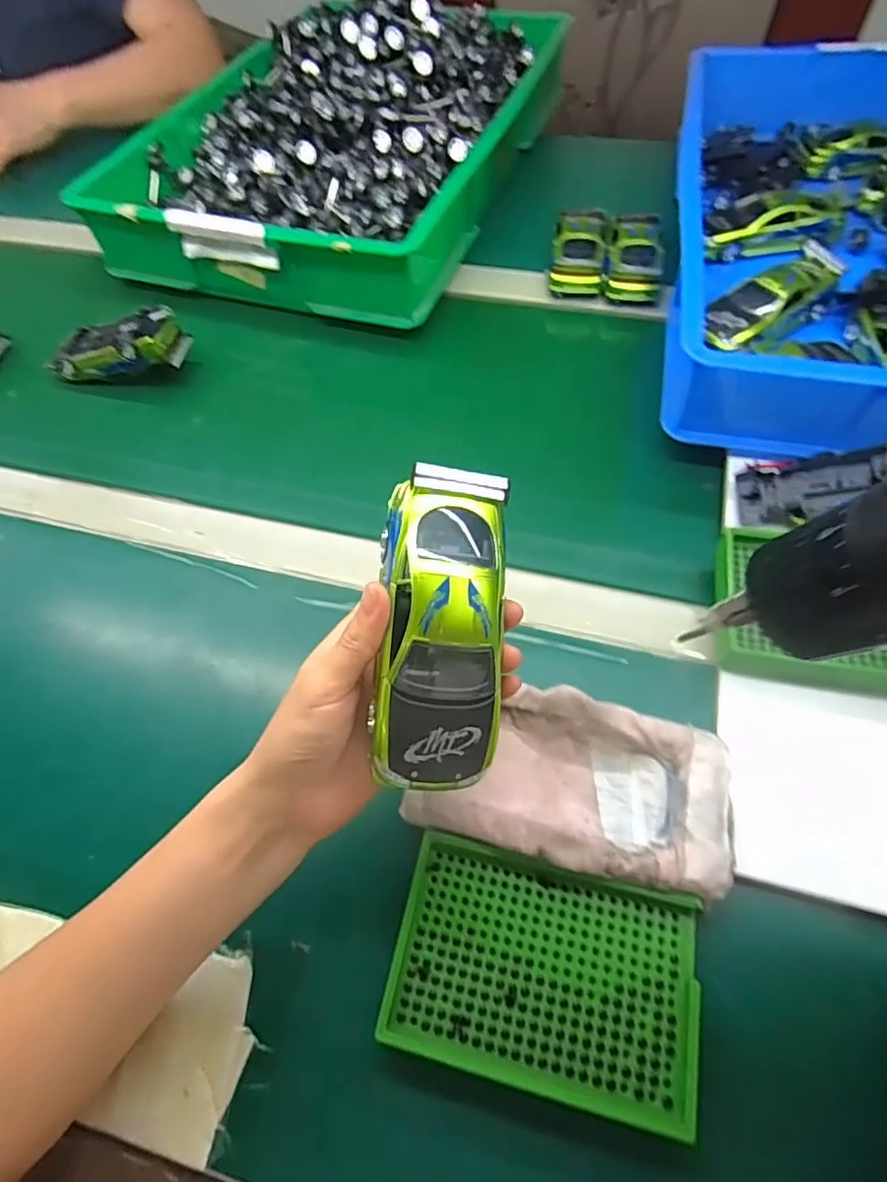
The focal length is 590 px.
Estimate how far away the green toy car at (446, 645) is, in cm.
24.5
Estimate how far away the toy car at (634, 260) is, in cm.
56.1
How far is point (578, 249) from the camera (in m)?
0.550
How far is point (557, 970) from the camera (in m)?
0.270
